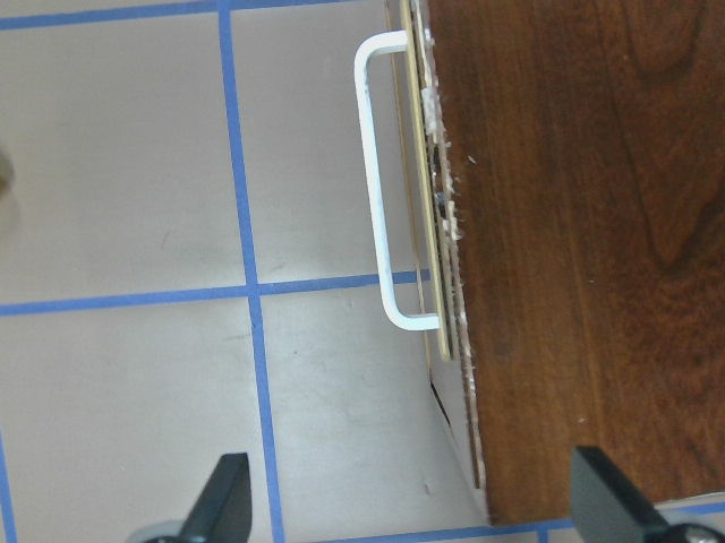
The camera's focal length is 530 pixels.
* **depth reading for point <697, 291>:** 248 millimetres
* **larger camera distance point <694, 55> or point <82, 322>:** point <82, 322>
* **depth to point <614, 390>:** 251 millimetres
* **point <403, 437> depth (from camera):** 468 millimetres
